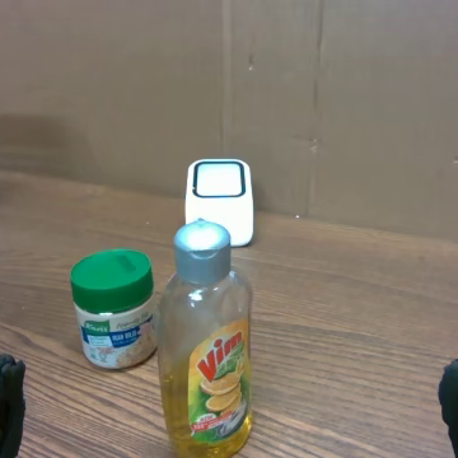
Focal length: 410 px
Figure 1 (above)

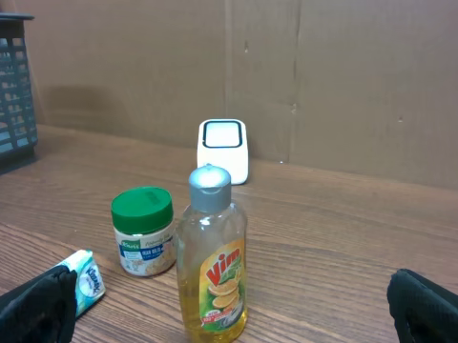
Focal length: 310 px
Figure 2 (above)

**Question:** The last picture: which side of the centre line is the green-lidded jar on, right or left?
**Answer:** Left.

